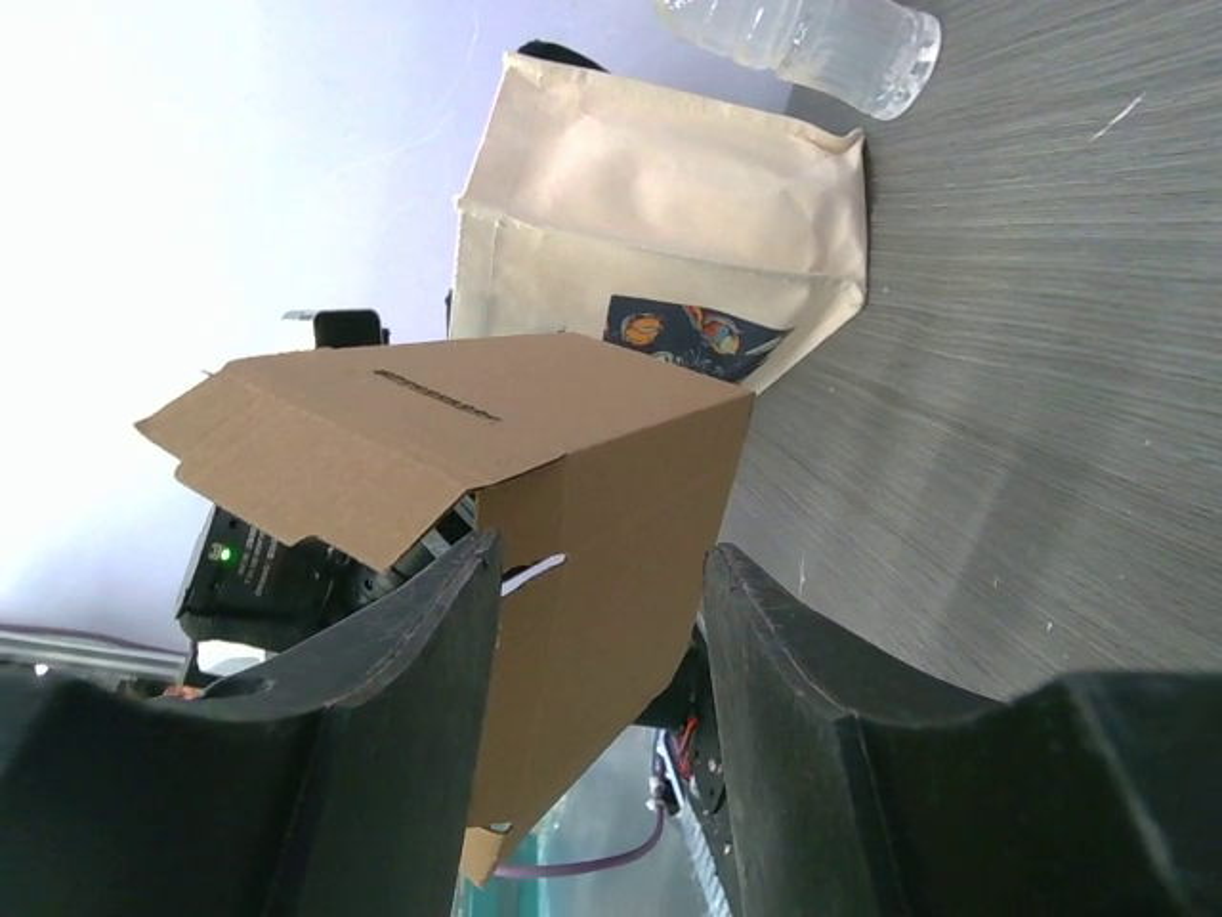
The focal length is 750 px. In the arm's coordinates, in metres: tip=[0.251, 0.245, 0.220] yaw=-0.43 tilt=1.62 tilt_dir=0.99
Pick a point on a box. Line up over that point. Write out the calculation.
Box: at (652, 438)
Spot straight below the gripper: (599, 548)
Error right in the image: about -0.012 m (as if seen from straight overhead; perspective puts the point's pixel right of the landing spot)
Error up in the image: about 0.056 m
Image right, in the arm's axes = (cos(yaw), sin(yaw)) = (cos(-0.43), sin(-0.43)) = (0.909, -0.417)
Image up, in the arm's axes = (-sin(yaw), cos(yaw)) = (0.417, 0.909)
Move = error right * image right + error up * image up = -0.012 * (0.909, -0.417) + 0.056 * (0.417, 0.909) = (0.012, 0.056) m
Target = tip + move = (0.251, 0.245) + (0.012, 0.056) = (0.263, 0.301) m
Distance to move = sqrt(0.012^2 + 0.056^2) = 0.057 m
Already lined up (within 0.02 m)? 0.057 >= 0.02, so no
